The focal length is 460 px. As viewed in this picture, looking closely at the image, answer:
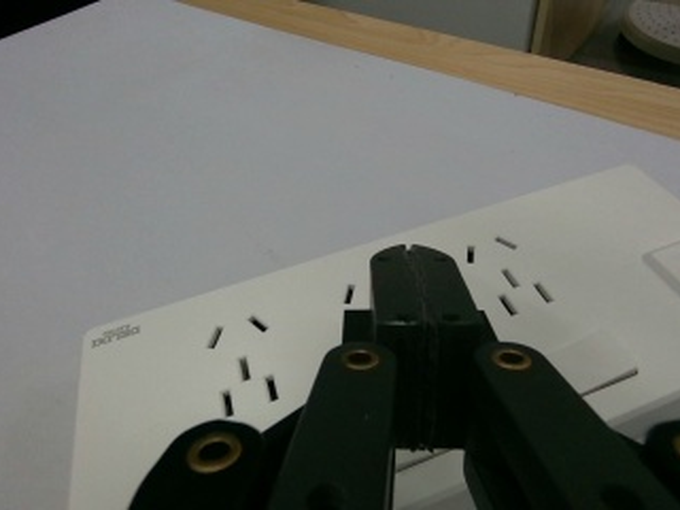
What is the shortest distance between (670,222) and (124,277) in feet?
0.70

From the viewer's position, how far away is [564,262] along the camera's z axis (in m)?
0.15

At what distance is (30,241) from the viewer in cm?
22.7

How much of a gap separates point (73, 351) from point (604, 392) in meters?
0.18

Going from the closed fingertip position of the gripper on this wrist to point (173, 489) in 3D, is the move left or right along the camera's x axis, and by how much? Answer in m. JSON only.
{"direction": "left", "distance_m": 0.034}

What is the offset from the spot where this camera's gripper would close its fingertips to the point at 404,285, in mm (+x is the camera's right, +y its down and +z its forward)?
(-4, -1, -24)

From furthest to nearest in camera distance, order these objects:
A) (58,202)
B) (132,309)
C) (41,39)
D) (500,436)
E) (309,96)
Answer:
1. (41,39)
2. (309,96)
3. (58,202)
4. (132,309)
5. (500,436)

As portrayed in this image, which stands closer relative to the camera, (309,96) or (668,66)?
(309,96)

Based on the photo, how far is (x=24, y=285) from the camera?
20.7 centimetres

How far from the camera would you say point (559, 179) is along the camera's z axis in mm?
208

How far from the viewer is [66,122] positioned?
0.992ft

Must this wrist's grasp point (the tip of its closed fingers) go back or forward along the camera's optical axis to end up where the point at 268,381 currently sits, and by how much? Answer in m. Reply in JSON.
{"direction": "forward", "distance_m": 0.023}

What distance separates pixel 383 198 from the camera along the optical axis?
0.22 m

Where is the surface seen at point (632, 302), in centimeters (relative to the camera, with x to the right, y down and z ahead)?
(8.8, 1.4, 13.4)

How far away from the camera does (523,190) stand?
0.679 feet

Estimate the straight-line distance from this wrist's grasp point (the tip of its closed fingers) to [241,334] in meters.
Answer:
0.06

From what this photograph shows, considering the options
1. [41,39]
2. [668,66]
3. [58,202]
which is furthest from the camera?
[668,66]

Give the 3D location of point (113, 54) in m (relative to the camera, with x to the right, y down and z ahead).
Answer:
(-0.175, -0.156, 0.367)

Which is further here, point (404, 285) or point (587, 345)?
point (587, 345)

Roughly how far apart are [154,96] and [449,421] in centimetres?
30.4

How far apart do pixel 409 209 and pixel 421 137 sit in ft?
0.19

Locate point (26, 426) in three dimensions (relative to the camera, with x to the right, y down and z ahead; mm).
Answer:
(-105, 57, 161)

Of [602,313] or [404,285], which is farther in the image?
[602,313]

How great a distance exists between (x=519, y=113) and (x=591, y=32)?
65.07 inches

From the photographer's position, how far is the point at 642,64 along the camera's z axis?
1389 mm

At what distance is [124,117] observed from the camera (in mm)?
298

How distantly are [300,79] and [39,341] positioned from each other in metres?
0.21
